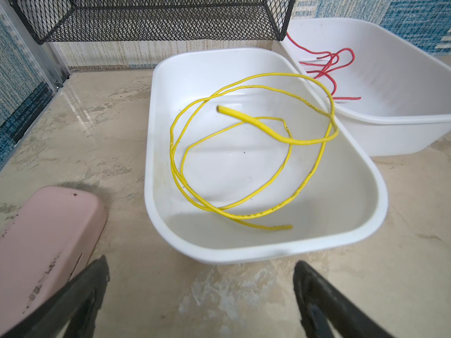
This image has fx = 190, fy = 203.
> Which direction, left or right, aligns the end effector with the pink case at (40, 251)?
left
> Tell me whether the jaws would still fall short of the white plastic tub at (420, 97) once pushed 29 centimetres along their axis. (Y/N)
N
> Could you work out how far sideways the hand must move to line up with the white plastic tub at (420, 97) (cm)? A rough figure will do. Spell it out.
twenty-nine centimetres right
